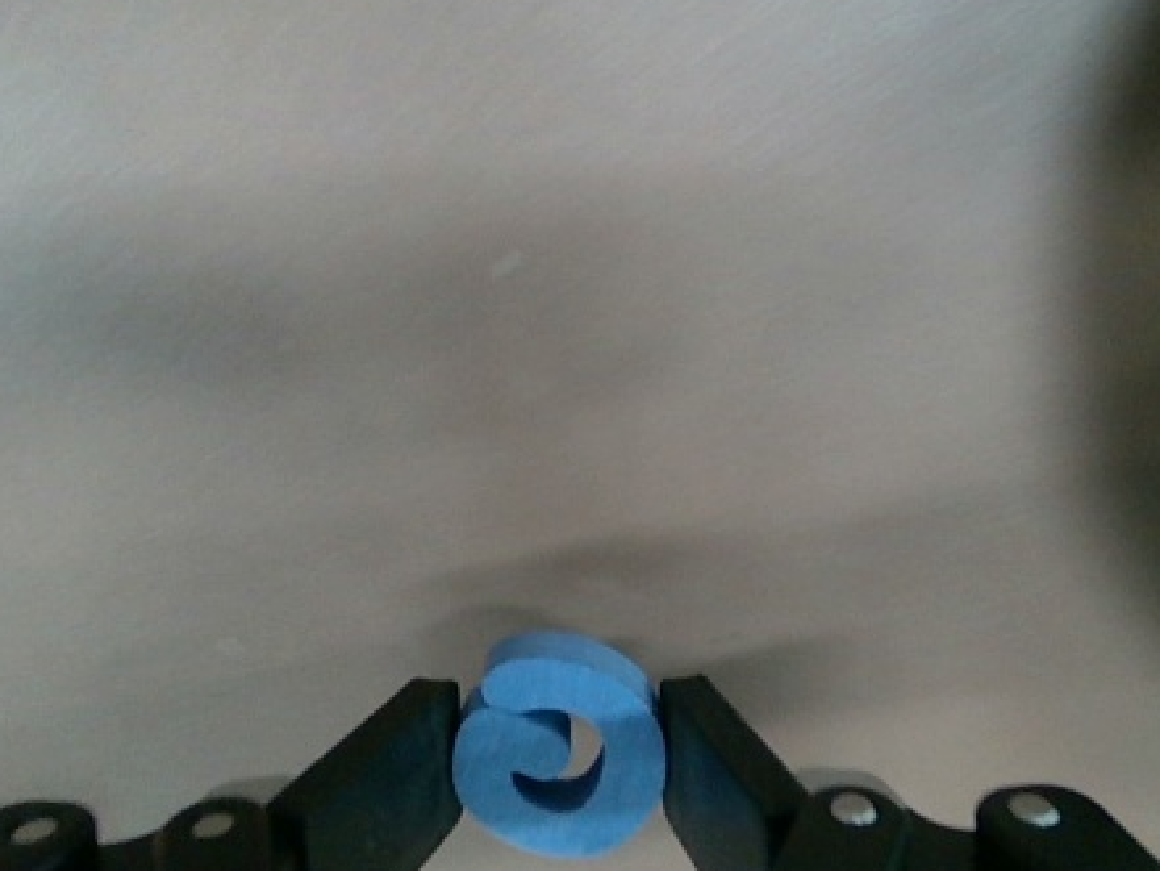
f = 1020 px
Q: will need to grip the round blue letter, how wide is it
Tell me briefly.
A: About 1.2 inches across.
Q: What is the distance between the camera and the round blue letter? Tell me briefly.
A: Approximately 5.6 inches.
